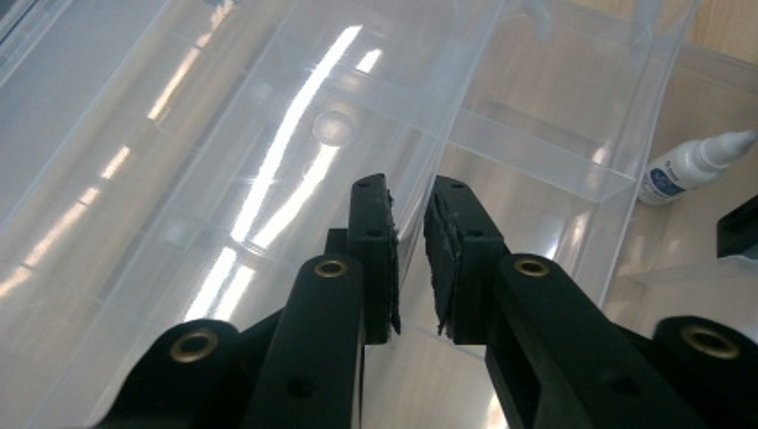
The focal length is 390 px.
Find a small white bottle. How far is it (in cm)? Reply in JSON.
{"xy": [690, 165], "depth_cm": 23.8}
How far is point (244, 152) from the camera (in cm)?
30.0
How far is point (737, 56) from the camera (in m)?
0.32
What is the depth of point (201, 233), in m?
0.29
